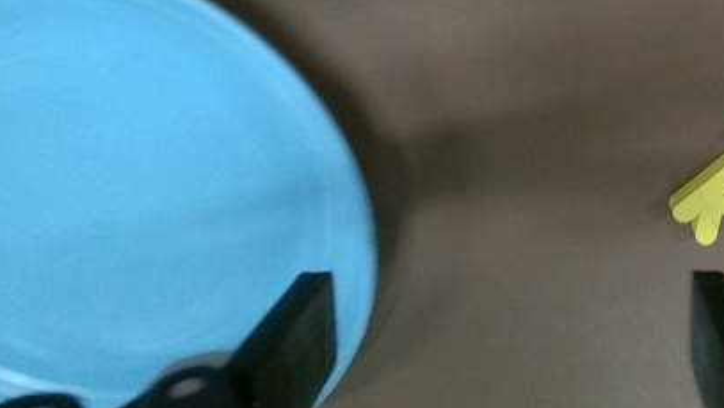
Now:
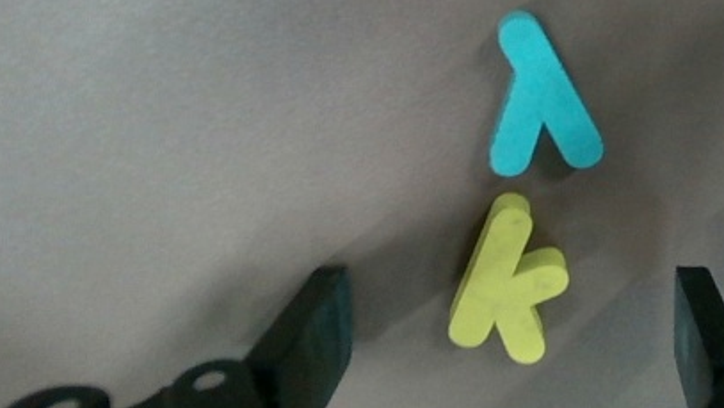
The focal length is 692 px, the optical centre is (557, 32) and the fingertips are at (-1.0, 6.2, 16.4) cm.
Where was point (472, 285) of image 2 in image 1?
[701, 190]
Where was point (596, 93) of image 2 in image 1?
out of view
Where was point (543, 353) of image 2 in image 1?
[713, 242]
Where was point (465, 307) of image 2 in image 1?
[690, 199]
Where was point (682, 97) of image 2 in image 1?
out of view
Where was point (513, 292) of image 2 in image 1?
[719, 203]
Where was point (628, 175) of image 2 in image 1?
out of view
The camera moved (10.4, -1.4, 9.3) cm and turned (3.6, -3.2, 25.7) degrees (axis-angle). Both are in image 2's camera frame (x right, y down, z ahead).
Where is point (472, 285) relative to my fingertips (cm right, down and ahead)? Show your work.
Match in image 1: (701, 190)
Lens distortion: small
Without the rotation = (701, 190) rotated by (-3.6, 3.2, -25.7) degrees = (809, 148)
Disparity in x = 809 - 472 = 337 px
Pixels from centre = 809 - 557 = 252 px
Depth = (focal length × move right - pixels from centre × move ahead) / disparity = (692 × 10.4 - 252 × 9.3) / 337 = (7196.8 - 2343.6) / 337 = 4853.2 / 337 = 14.4 cm
Right of the camera = (x - centre x) × depth / focal length = (472 - 557) × 14.4 / 692 = -1.8 cm
Down from the camera = (y - centre y) × depth / focal length = (285 - 32) × 14.4 / 692 = 5.3 cm
Offset = (right, down, depth) - fingertips = (-1.8, 5.3, 14.4) - (-1.0, 6.2, 16.4) = (-0.8, -0.9, -2.0) cm
Is that point where the fingertips would close? maybe
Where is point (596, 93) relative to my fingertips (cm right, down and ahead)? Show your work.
Match in image 1: out of view, so can't triangulate
Depth ≈ 14.8 cm
Right of the camera = (x - centre x) × depth / focal length = (596 - 557) × 14.8 / 692 = 0.8 cm
Down from the camera = (y - centre y) × depth / focal length = (93 - 32) × 14.8 / 692 = 1.3 cm
Offset = (right, down, depth) - fingertips = (0.8, 1.3, 14.8) - (-1.0, 6.2, 16.4) = (1.8, -4.9, -1.6) cm
Is that point where the fingertips would close? no
